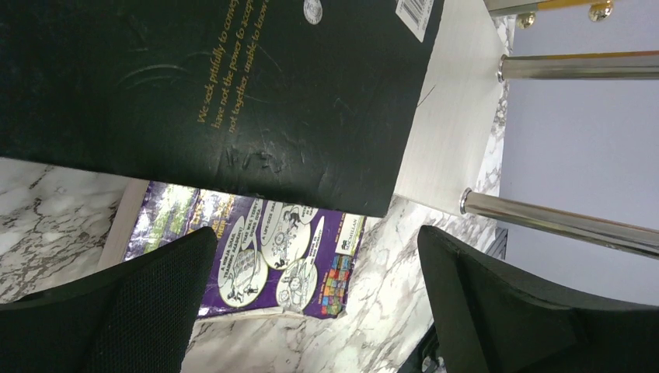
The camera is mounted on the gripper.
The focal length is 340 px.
Q: how far left-right is the metal tube at 630,238 relative to the hand
(in cm) Round it. Reply in plain English.
A: 27 centimeters to the right, more or less.
Q: Looking at this frame, should the TCP go left to align with the purple book? Reply YES or NO.
A: YES
Q: How far does the arm still need to advance before the fingertips are even with the purple book in cm? Round it. Reply in plain English.
A: Approx. 5 centimeters.
Q: How far in the gripper's pointing direction does the metal tube at 630,238 lie beyond the fingertips in cm? Round it. Reply in plain English.
A: Roughly 7 centimeters.
